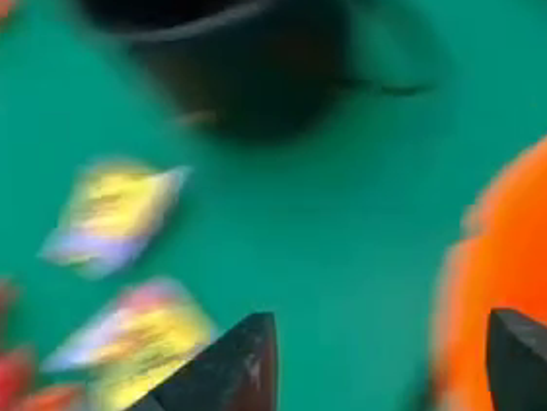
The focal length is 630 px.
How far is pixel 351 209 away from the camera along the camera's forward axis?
1.297ft

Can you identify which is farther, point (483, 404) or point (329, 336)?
point (329, 336)

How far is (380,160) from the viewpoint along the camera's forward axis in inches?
15.91

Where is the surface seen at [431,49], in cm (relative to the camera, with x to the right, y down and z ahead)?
(10.8, -10.6, 43.2)

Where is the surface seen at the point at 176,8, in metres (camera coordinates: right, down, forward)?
(-0.067, -0.137, 0.458)

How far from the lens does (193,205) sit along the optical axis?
17.22 inches

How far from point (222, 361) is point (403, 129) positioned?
344 millimetres

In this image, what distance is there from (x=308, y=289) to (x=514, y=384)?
0.950 ft

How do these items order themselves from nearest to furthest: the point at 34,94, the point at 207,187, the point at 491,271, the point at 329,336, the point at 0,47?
the point at 491,271 → the point at 329,336 → the point at 207,187 → the point at 34,94 → the point at 0,47

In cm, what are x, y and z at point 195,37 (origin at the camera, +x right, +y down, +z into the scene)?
(-3.7, -8.0, 31.5)

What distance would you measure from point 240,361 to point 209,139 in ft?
1.260

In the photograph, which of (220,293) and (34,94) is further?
(34,94)

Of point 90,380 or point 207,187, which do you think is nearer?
point 90,380

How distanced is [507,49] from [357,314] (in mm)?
201

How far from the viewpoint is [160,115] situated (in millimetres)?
486

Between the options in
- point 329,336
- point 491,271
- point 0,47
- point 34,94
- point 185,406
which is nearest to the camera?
point 185,406

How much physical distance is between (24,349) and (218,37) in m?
0.251

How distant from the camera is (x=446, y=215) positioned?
1.218ft

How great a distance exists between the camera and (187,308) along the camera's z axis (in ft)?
1.316

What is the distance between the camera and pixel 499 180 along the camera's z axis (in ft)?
1.216

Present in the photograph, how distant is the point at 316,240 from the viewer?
0.393 metres

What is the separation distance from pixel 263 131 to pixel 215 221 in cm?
6.8

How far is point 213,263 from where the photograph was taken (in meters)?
0.411
